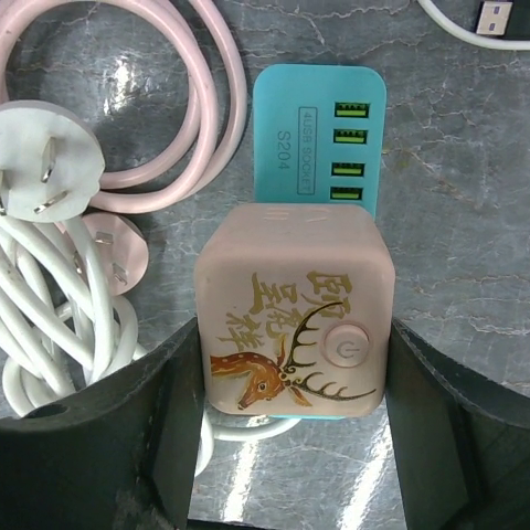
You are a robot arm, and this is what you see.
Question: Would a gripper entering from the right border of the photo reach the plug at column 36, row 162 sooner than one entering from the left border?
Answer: No.

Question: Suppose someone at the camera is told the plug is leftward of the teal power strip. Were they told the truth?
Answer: Yes.

